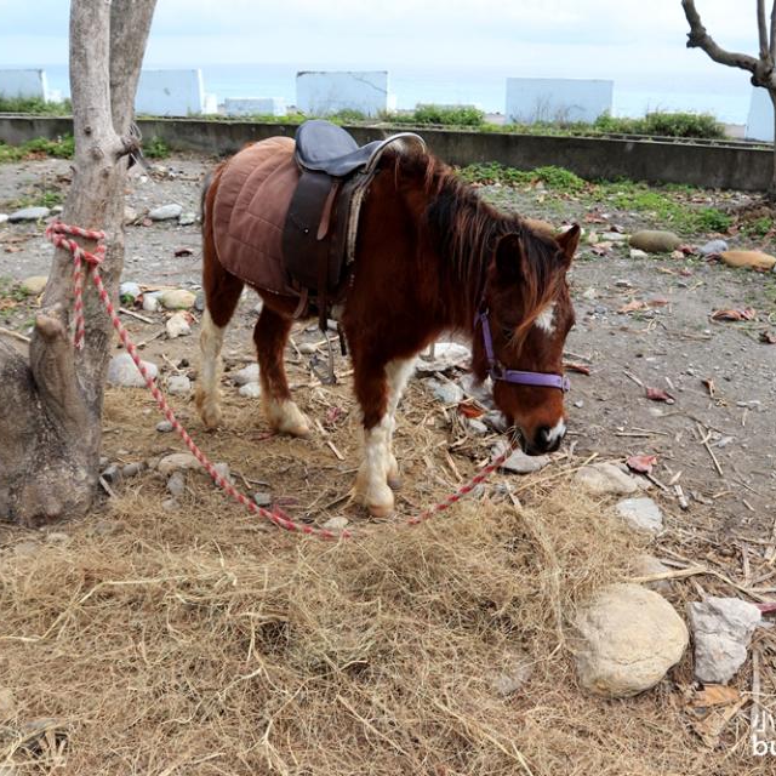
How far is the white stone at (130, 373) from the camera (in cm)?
492.2
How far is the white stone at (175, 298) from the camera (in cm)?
626.2
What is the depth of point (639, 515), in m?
3.645
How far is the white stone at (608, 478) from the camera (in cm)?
391.8
